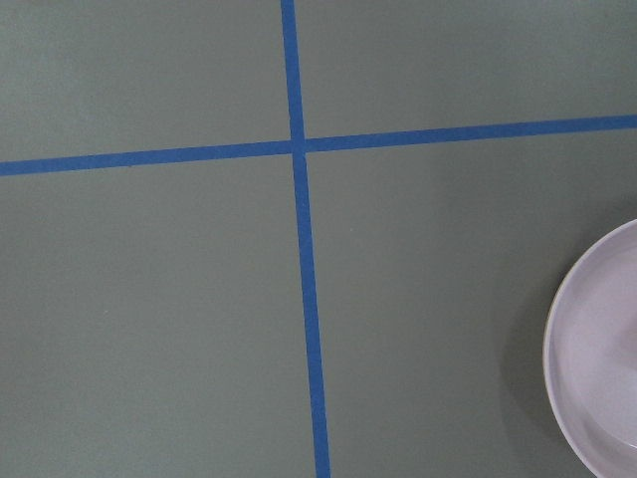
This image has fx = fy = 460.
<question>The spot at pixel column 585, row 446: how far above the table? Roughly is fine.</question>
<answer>0.02 m.</answer>
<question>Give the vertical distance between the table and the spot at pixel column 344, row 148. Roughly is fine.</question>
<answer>0.00 m.</answer>
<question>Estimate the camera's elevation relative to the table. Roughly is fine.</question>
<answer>0.33 m.</answer>
